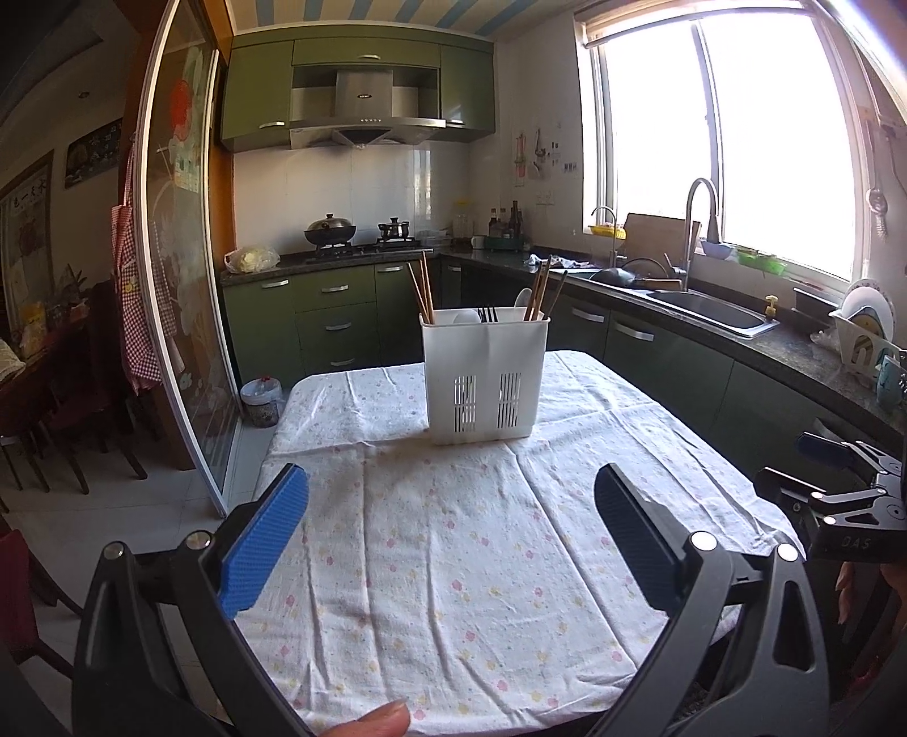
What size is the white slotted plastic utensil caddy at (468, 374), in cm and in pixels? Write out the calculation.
True size ≈ 13.5 cm
Opposite edges: (425, 378), (541, 369)
Size in the image = √((541 − 425)² + (378 − 369)²) = 116 px
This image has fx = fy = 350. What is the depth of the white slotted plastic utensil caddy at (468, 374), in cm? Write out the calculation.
Depth = focal length × true size ÷ size in the image = 350 × 13.5 ÷ 116 = 40.7 cm
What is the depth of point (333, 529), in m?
0.299
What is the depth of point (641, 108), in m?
1.138
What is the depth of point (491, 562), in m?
0.270
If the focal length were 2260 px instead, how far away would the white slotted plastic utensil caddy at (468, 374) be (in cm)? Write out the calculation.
Depth = focal length × true size ÷ size in the image = 2260 × 13.5 ÷ 116 = 263.0 cm
